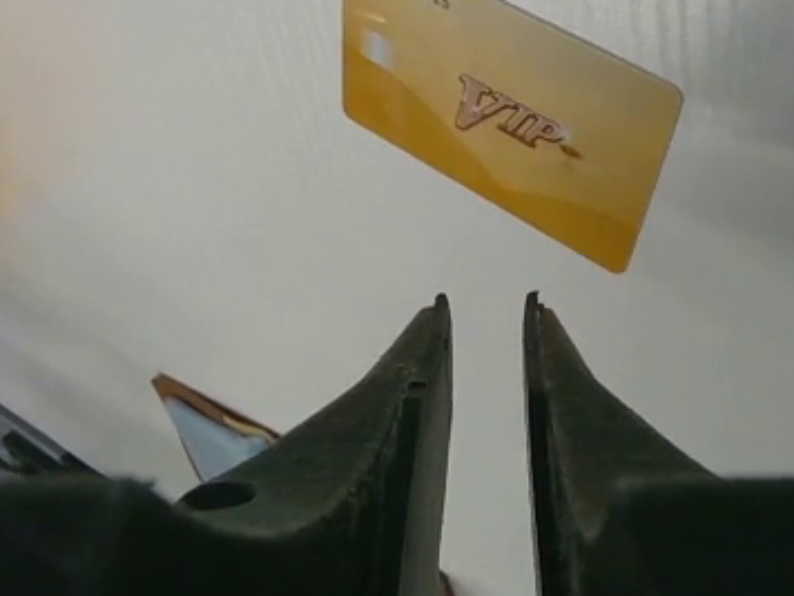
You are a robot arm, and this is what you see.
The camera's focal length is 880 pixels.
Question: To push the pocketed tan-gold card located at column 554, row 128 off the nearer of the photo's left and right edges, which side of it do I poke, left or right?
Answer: left

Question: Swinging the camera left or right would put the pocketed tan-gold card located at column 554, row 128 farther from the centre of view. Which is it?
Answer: left

